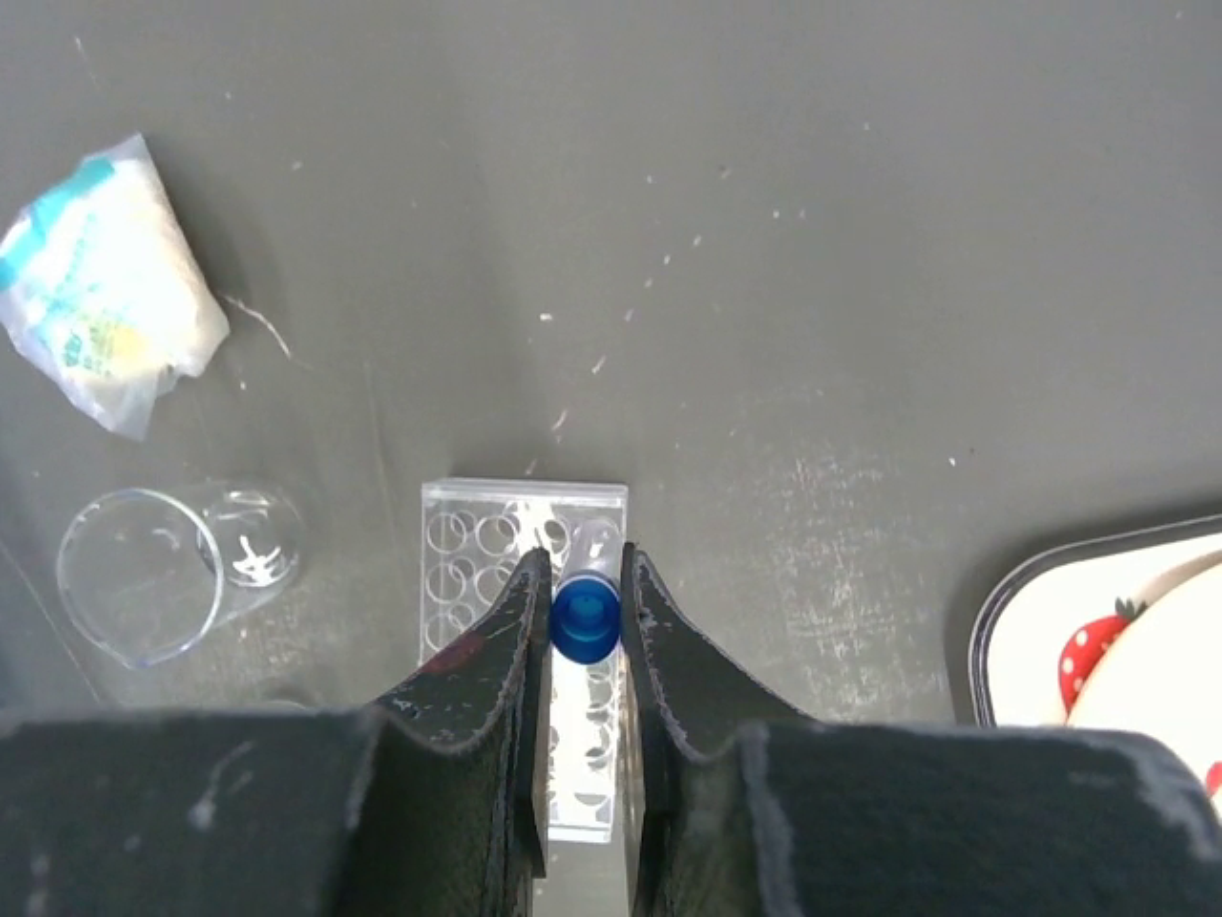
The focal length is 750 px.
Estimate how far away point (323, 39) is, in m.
0.30
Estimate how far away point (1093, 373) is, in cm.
29.5
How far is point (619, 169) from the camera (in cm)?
29.8
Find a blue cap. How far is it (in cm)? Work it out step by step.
Pixel: (583, 606)
Edges: (585, 574), (585, 663)
Size in pixels = 663 - 574 = 89 px
Physical size: about 1.5 cm
Depth = focal length * physical size / size in pixels = 750 * 1.5 / 89 = 12.6 cm
